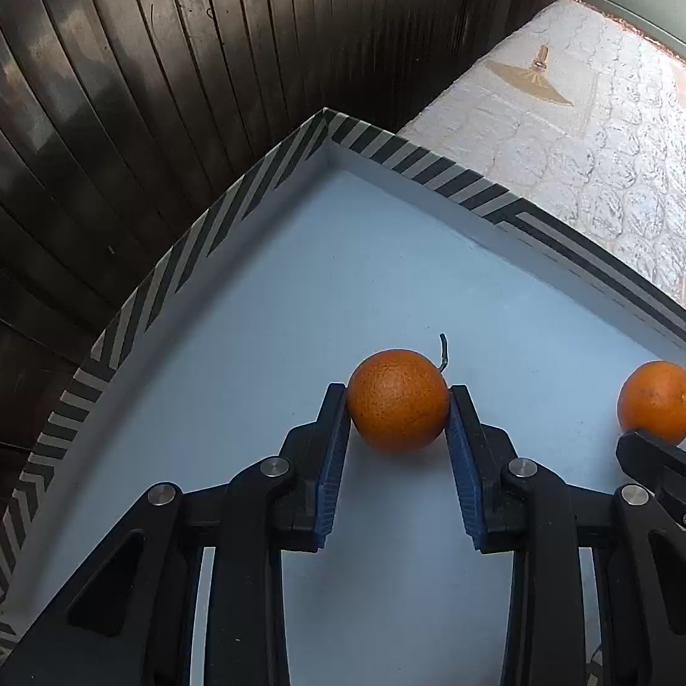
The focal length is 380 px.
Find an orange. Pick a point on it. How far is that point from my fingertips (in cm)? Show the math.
Where the fingertips would meet: pixel (394, 407), depth ≈ 13.1 cm
Orange: pixel (399, 399), depth ≈ 10.2 cm
Ahead = object depth - fingertip depth = 10.2 - 13.1 = -2.9 cm
Right of the fingertips ≈ 0.1 cm
Down from the fingertips ≈ -1.0 cm
Total distance = √(ahead² + right² + down²) = √((-2.9)² + 0.1² + (-1.0)²) = 3.1 cm
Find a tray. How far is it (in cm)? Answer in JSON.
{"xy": [253, 349], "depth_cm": 14.7}
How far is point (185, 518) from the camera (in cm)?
6.3
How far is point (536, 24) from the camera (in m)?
0.299
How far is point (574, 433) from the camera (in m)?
0.139
